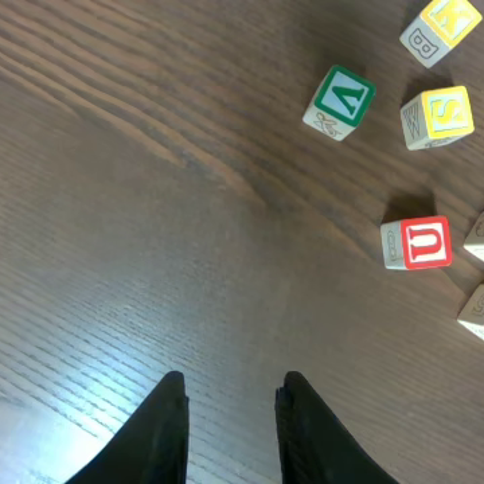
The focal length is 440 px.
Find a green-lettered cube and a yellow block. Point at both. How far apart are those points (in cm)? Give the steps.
Green-lettered cube: pixel (343, 96), depth ≈ 26.3 cm
Yellow block: pixel (445, 102), depth ≈ 26.6 cm
Difference across the image ≈ 6.4 cm
Depth difference = 26.6 − 26.3 = 0.3 cm
Total distance = √(difference across the image² + depth difference²) = √(6.4² + 0.3²) = 6.4 cm
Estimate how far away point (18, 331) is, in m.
0.28
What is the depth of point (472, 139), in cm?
29.8
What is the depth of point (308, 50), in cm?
29.5
